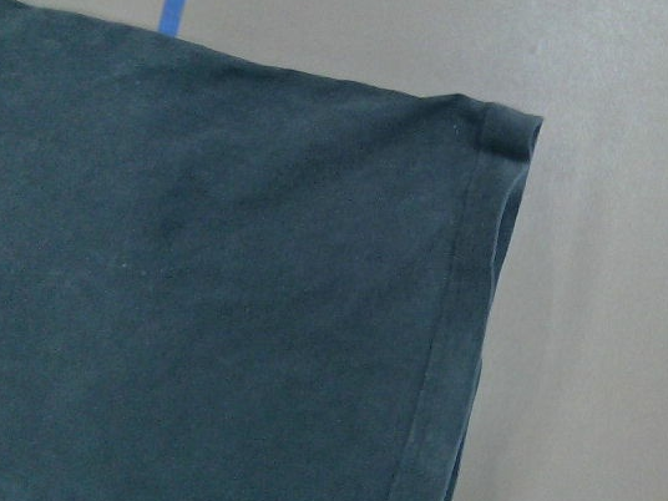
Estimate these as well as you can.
How far off is the spot at pixel <381, 398> from whoever took this picture? Tell me briefly.
The depth of the spot at pixel <381, 398> is 252 mm.
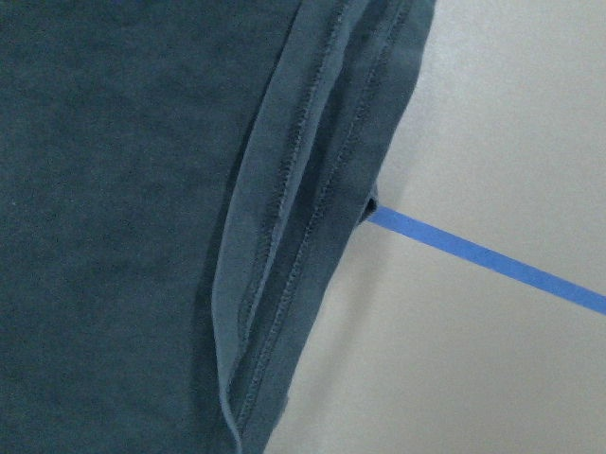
How far off is the spot at pixel <356, 80> from whoever took this picture? Tell me briefly.
The depth of the spot at pixel <356, 80> is 207 mm.
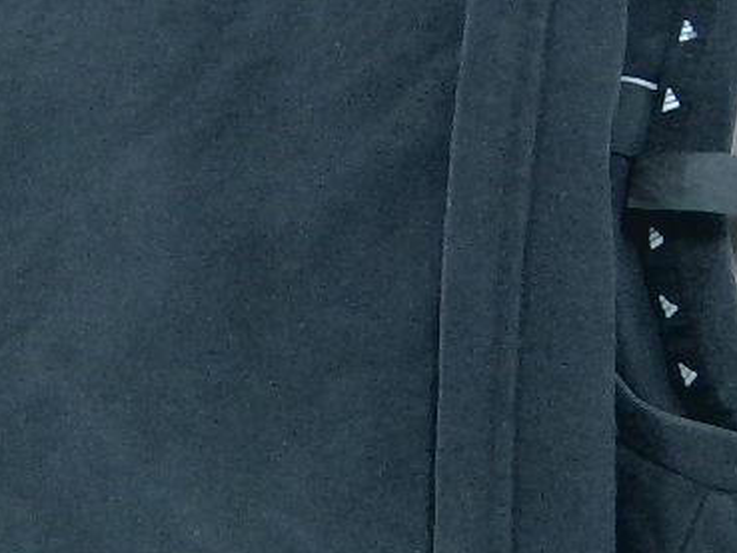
How far off is the spot at pixel <2, 298> from whoever took this picture? Tell me briefly.
The depth of the spot at pixel <2, 298> is 306 mm.
